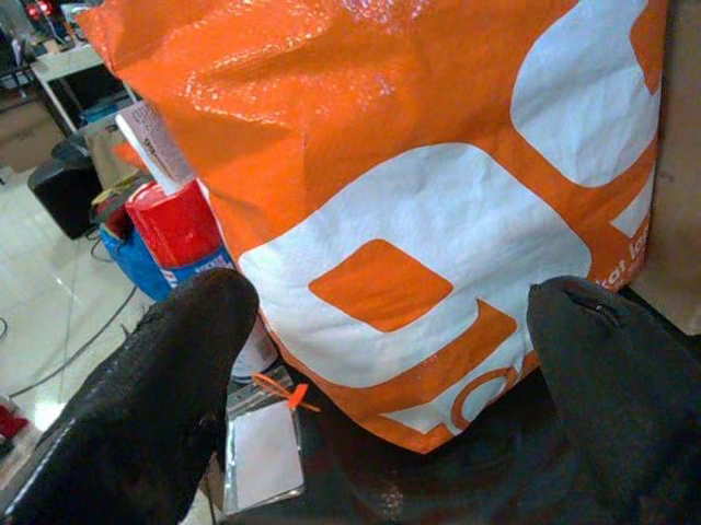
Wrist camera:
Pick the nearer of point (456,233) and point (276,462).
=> point (456,233)
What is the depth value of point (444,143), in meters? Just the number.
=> 0.21
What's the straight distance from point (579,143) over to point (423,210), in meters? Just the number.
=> 0.10
